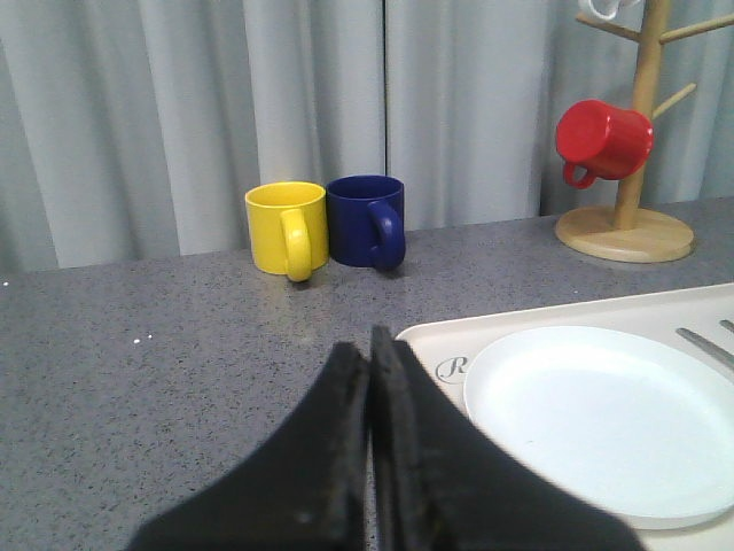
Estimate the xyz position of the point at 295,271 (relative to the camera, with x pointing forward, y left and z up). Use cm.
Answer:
(57.1, 7.4, -2.2)

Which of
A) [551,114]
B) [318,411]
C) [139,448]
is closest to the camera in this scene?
[318,411]

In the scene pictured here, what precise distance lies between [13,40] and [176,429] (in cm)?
43.0

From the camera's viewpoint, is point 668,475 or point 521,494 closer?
point 521,494

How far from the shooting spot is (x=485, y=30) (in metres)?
0.638

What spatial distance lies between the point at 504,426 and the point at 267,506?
0.355 m

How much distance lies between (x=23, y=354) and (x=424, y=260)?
40.2 centimetres

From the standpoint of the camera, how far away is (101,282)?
62.2cm

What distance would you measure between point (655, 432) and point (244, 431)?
278 mm

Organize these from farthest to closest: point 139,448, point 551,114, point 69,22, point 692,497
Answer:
1. point 551,114
2. point 69,22
3. point 139,448
4. point 692,497

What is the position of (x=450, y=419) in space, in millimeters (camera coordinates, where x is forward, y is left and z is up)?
(85, -12, -25)

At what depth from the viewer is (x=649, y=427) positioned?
1.246 feet

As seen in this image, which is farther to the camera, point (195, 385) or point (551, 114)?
point (551, 114)

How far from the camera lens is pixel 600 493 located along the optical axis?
0.333 m

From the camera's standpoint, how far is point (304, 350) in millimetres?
484

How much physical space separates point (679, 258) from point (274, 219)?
0.435m

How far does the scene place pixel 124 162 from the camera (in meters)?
0.663

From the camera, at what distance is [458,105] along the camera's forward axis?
67.4 cm

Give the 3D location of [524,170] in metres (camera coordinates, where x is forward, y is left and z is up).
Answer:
(0.707, -0.197, 0.100)

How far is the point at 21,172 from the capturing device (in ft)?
2.091

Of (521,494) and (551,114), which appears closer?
(521,494)

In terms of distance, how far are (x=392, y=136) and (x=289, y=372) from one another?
12.63 inches

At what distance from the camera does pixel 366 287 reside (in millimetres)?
583
